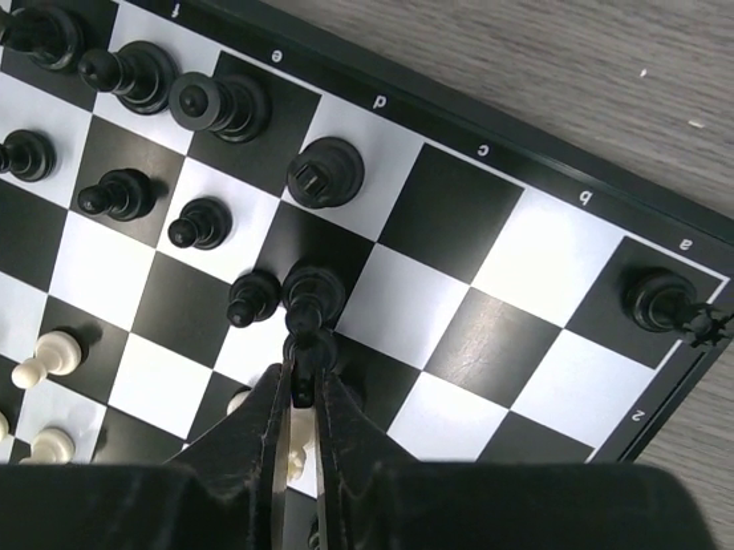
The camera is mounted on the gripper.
Is the breadth of the small black pawn at 121,195 smaller than 3 cm? Reply YES or NO. YES.
please estimate depth for the board
Roughly is fine. 15 cm.
Distance between the small black pawn at 121,195 and the board at 485,251 please
Roughly is fine. 11 cm.
How far from the camera would you say the small black pawn at 121,195 is? Roughly is fine. 15 cm.
